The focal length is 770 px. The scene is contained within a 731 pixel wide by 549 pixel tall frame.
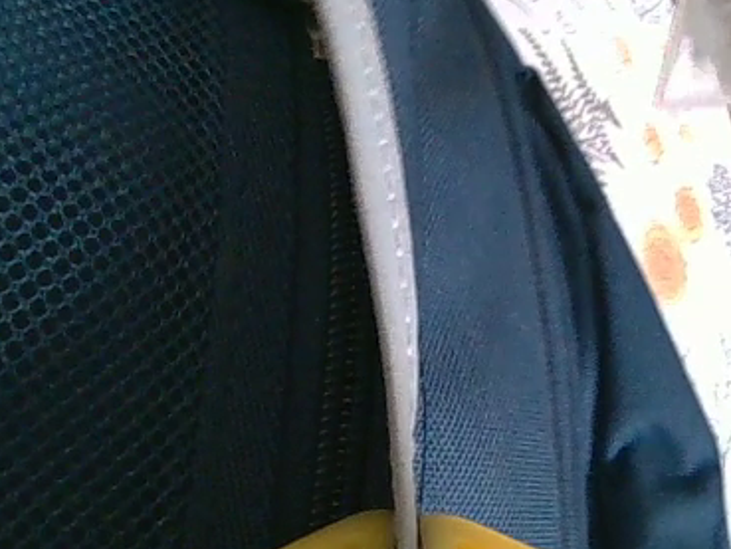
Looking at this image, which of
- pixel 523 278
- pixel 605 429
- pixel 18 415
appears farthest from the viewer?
pixel 605 429

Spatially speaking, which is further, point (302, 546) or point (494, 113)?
point (494, 113)

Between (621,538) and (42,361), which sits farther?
(621,538)

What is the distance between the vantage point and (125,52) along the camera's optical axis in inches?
3.73

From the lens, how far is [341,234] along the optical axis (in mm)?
103

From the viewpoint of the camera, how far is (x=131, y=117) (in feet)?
0.306

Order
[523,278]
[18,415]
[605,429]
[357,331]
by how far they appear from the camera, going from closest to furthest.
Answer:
[18,415], [357,331], [523,278], [605,429]

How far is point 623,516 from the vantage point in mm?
148

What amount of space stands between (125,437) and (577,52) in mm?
283

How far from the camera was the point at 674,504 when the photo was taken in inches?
5.91

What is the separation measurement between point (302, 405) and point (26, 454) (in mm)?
32

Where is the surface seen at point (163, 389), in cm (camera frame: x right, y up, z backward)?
(-2.3, -1.3, -8.8)

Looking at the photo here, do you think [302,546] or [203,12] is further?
[203,12]

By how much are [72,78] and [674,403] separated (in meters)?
0.131

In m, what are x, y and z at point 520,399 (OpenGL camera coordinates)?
(0.023, -0.019, -0.115)

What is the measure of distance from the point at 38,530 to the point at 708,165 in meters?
0.377

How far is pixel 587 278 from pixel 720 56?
5.1 cm

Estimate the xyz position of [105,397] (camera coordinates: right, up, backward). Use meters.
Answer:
(-0.028, -0.013, -0.085)

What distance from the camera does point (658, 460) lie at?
15.2 centimetres

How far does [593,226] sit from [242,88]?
9.0 centimetres

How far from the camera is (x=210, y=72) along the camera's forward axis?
103 mm

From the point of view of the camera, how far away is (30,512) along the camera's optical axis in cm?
7.8

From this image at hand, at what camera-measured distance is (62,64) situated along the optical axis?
0.089 metres
